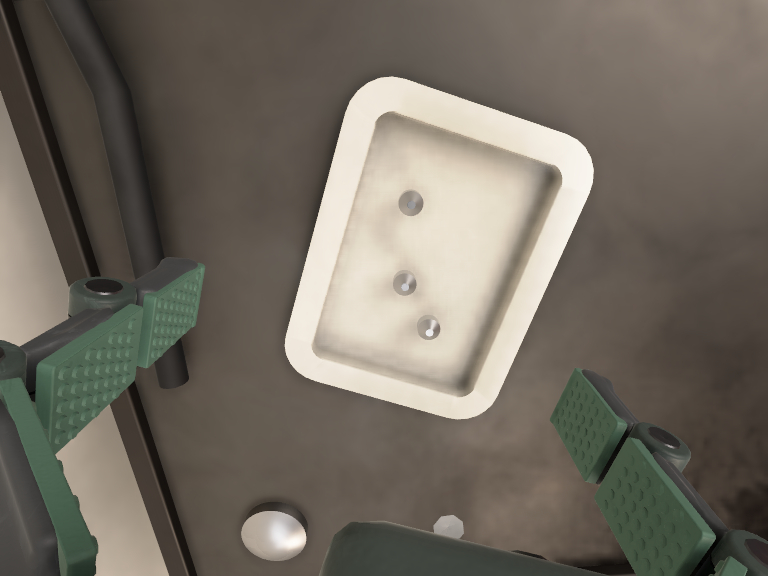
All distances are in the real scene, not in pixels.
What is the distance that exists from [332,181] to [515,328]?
4.87 inches

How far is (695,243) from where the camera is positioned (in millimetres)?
252

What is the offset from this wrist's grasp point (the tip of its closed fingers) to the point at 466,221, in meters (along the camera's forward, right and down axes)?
(0.075, 0.043, -0.057)

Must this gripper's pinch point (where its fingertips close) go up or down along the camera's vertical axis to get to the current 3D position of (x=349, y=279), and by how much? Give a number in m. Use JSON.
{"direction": "up", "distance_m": 0.026}

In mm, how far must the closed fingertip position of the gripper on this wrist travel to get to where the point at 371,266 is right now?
91

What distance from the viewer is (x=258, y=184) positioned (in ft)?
0.802

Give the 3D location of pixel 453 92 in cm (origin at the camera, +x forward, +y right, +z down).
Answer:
(22.9, 3.4, -9.7)

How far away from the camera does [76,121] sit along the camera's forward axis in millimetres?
235

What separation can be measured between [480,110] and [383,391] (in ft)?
0.513

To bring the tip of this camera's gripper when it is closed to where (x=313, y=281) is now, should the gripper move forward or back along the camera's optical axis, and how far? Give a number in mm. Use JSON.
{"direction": "forward", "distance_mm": 72}

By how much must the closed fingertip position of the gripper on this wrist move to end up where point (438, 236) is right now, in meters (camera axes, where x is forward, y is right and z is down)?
(0.078, 0.028, -0.049)

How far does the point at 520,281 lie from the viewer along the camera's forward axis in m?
0.241

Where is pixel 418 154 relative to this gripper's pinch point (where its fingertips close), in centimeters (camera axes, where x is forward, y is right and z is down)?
(6.5, 1.7, -8.9)

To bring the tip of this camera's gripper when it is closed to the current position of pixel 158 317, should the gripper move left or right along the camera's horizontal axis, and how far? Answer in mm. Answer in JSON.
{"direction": "left", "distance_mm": 66}

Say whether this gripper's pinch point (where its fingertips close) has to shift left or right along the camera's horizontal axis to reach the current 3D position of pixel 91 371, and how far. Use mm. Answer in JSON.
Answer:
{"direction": "left", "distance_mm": 68}

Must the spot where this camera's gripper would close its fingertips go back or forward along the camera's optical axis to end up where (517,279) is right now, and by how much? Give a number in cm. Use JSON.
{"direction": "forward", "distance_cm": 7.3}

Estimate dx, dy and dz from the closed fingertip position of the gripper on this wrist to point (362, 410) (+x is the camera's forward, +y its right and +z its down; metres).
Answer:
(0.118, -0.014, 0.055)

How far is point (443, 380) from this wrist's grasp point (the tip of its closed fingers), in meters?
0.115

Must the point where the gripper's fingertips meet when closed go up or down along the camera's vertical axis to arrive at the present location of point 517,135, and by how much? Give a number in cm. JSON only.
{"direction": "up", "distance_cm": 9.3}

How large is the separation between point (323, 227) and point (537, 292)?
0.116m
